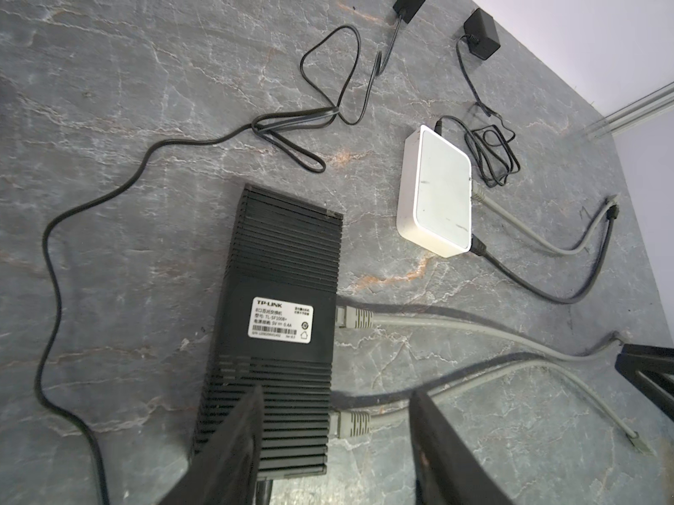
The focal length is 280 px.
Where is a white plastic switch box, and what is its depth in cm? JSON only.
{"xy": [435, 177], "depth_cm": 25.9}
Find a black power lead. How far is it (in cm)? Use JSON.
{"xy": [477, 246], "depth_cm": 27.8}
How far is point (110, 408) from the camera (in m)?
0.136
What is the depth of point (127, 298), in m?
0.149
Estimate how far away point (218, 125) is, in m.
0.197
